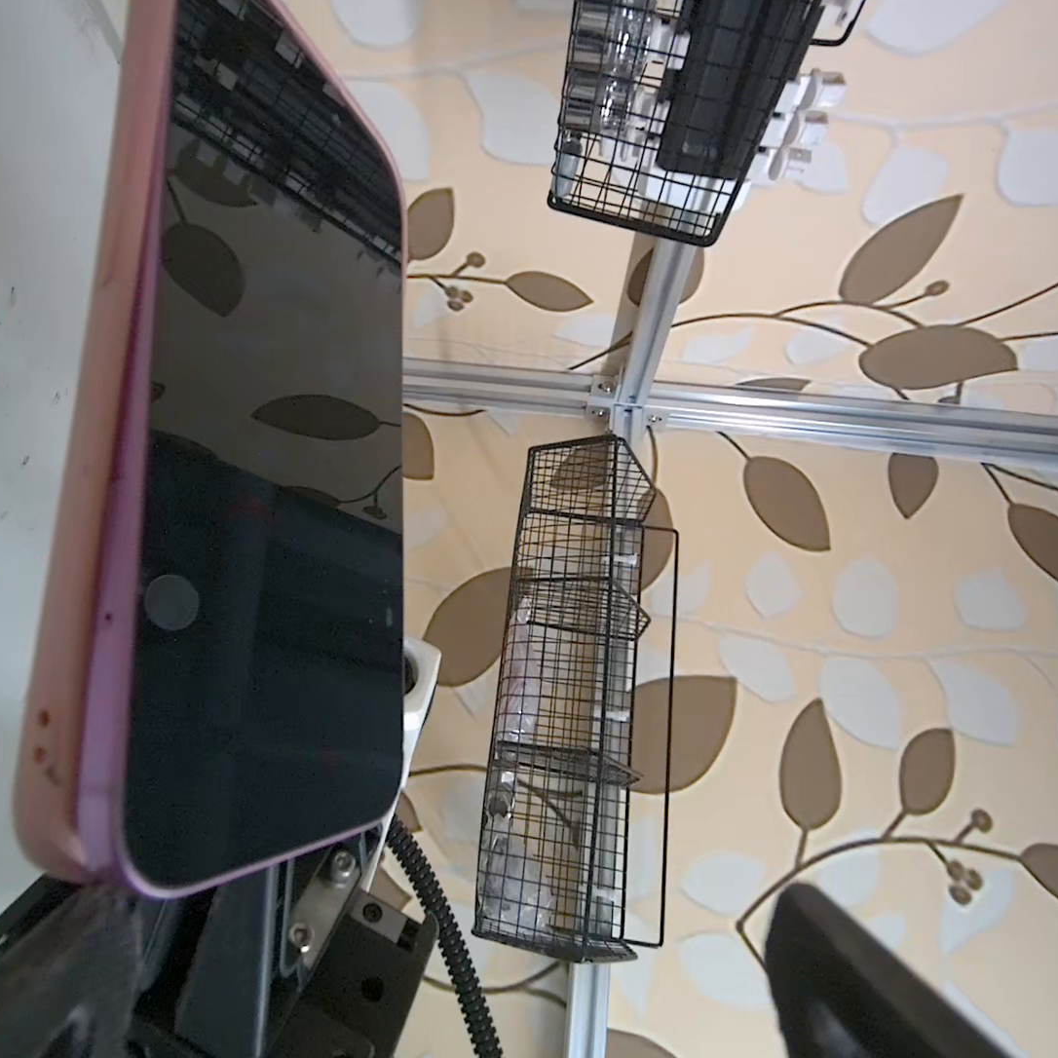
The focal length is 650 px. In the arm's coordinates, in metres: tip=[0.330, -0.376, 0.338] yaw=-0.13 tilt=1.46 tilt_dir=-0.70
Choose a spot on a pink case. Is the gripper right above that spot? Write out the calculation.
Pink case: at (107, 683)
Going straight down, the gripper lands at: (233, 886)
Error right in the picture ≈ 0.019 m (measured parallel to the ground, though from here the point appears left of the landing spot)
Error up in the picture ≈ 0.027 m
Picture right, in the arm's axes = (cos(yaw), sin(yaw)) = (cos(-0.13), sin(-0.13)) = (0.992, -0.130)
Picture up, in the arm's axes = (-sin(yaw), cos(yaw)) = (0.130, 0.992)
Move = error right × picture right + error up × picture up = 0.019 × (0.992, -0.130) + 0.027 × (0.130, 0.992) = (0.022, 0.024) m
Goal = tip + move = (0.330, -0.376) + (0.022, 0.024) = (0.352, -0.352) m
Length of the move = √(0.022² + 0.024²) = 0.033 m
Lined up (within 0.02 m)? 0.033 ≥ 0.02, so no
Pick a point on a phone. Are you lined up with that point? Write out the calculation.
Phone: at (211, 752)
Going straight down, the gripper lands at: (233, 886)
Error right in the picture ≈ 0.015 m (measured parallel to the ground, though from here the point appears left of the landing spot)
Error up in the picture ≈ 0.012 m
Picture right, in the arm's axes = (cos(yaw), sin(yaw)) = (cos(-0.13), sin(-0.13)) = (0.992, -0.130)
Picture up, in the arm's axes = (-sin(yaw), cos(yaw)) = (0.130, 0.992)
Move = error right × picture right + error up × picture up = 0.015 × (0.992, -0.130) + 0.012 × (0.130, 0.992) = (0.016, 0.010) m
Goal = tip + move = (0.330, -0.376) + (0.016, 0.010) = (0.346, -0.366) m
Length of the move = √(0.016² + 0.010²) = 0.019 m
Lined up (within 0.02 m)? 0.019 < 0.02, so yes
